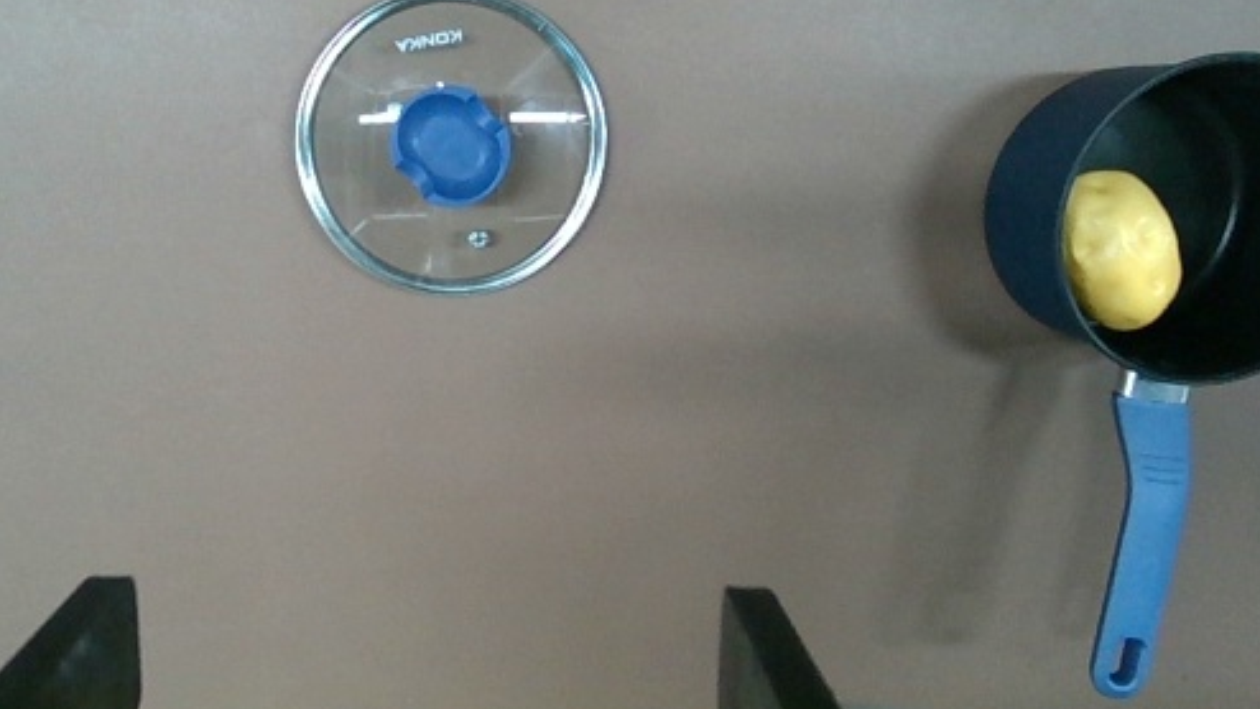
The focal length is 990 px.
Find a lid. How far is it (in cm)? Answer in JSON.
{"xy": [452, 144], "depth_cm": 50.6}
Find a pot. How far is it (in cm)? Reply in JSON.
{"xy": [1034, 192], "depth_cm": 52.1}
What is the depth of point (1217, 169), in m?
0.567
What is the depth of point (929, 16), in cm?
55.7
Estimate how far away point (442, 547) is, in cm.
60.4
